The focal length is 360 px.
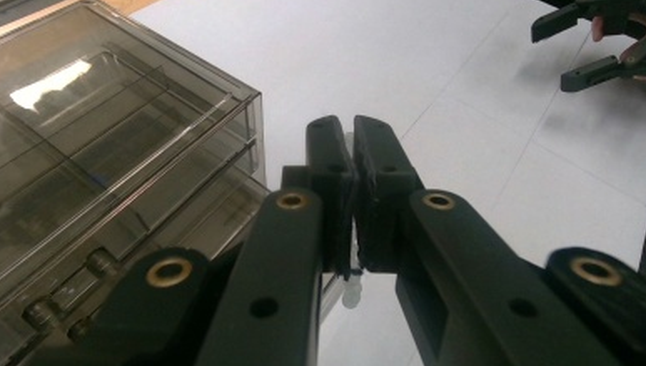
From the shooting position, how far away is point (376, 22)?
1.317ft

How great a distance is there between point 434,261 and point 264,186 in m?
0.200

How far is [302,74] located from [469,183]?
0.178m

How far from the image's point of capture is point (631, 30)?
0.351 metres

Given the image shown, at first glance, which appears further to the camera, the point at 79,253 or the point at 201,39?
the point at 201,39

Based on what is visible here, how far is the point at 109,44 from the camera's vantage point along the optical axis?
0.223 metres

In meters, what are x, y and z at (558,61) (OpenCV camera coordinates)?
(0.263, -0.136, 0.404)

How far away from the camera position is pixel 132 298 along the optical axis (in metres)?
0.057

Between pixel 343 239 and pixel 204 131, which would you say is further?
pixel 204 131

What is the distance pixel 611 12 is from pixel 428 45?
0.164 m

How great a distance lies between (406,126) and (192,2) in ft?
0.862

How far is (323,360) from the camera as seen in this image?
214mm

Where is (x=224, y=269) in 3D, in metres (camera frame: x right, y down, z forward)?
(-0.019, 0.017, 0.071)

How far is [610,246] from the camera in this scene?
280 mm

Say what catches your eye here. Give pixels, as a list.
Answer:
- box [92, 149]
- white cord [351, 291]

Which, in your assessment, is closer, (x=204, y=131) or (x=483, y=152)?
(x=204, y=131)

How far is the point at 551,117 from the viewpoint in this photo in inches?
13.84

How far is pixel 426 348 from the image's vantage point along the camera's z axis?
0.074m
